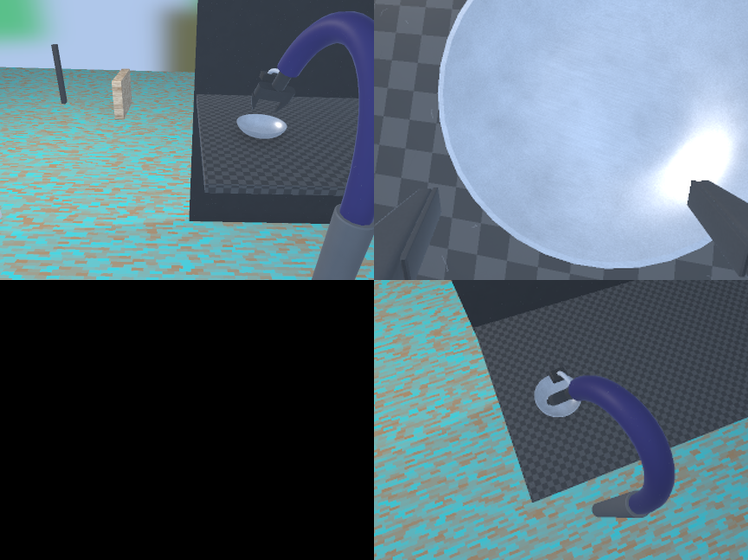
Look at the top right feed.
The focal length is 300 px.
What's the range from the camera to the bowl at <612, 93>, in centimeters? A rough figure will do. 20 centimeters
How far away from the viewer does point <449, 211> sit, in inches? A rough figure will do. 8 inches
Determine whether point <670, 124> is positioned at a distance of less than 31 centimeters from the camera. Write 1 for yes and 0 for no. 1
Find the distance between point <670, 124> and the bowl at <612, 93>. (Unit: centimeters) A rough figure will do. 4 centimeters
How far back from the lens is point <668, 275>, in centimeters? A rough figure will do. 21 centimeters
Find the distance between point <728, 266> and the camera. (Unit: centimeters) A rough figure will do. 21 centimeters
